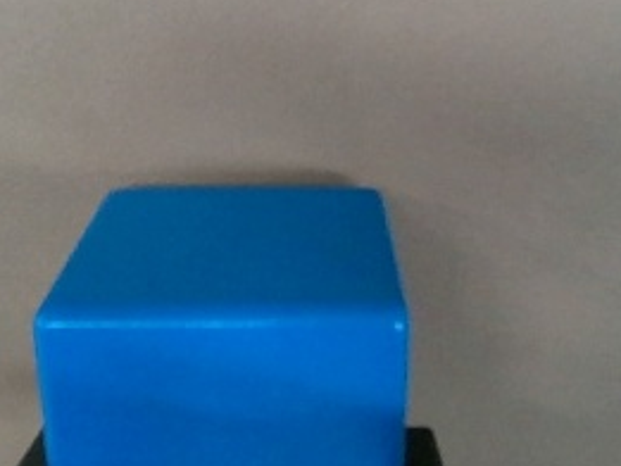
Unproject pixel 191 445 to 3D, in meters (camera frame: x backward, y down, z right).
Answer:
(-0.130, 0.029, -0.016)

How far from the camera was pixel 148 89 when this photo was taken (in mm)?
165

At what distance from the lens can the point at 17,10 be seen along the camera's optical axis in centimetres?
16.0

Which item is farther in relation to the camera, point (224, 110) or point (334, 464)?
point (224, 110)

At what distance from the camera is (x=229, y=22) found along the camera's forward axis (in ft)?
0.52

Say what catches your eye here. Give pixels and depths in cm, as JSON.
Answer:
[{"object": "blue cube", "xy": [222, 388], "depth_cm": 12.7}]

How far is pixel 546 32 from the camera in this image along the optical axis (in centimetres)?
15.9

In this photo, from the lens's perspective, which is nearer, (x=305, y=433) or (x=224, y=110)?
(x=305, y=433)

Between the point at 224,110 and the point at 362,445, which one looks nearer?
the point at 362,445

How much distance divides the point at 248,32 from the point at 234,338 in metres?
0.06

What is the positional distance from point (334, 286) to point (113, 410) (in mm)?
35

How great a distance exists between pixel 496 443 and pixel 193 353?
0.09m

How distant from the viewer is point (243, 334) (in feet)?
0.41

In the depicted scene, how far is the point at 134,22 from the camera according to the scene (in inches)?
6.30

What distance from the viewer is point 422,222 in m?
0.17

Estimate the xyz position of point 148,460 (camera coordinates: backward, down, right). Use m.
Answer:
(-0.130, 0.031, -0.022)

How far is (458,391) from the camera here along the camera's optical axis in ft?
0.61

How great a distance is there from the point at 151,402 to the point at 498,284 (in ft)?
0.25
